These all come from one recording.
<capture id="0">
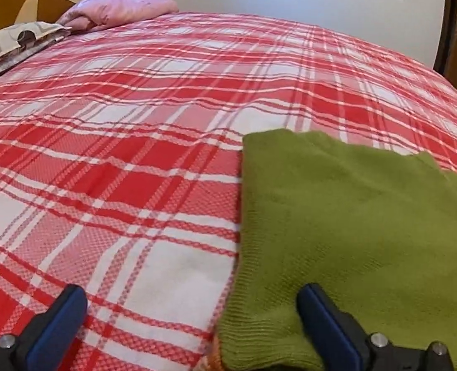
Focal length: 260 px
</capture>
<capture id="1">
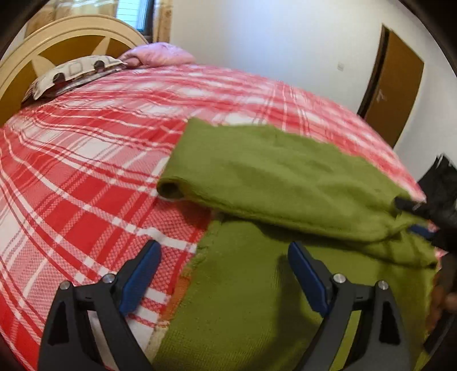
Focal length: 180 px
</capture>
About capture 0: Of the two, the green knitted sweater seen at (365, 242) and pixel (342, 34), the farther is pixel (342, 34).
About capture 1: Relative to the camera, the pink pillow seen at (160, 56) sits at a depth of 0.832 meters.
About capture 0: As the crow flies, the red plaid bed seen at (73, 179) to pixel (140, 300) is 0.121 meters.
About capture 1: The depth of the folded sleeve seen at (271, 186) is 0.134 meters.
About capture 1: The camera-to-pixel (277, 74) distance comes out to 1.635 meters.
